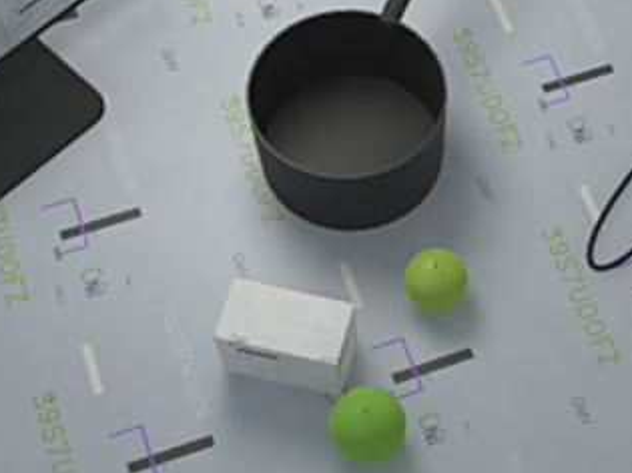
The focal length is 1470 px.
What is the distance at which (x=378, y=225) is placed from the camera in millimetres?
1529

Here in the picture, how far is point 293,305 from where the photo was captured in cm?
140.9

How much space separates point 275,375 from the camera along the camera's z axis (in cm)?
144.6

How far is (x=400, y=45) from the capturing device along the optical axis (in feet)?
5.056

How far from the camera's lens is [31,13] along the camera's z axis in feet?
5.083

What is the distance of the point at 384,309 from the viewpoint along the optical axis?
1489mm

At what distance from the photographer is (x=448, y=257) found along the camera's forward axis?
57.08 inches

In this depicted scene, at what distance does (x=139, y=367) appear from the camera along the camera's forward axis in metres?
1.479

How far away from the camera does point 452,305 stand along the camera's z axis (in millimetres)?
1452
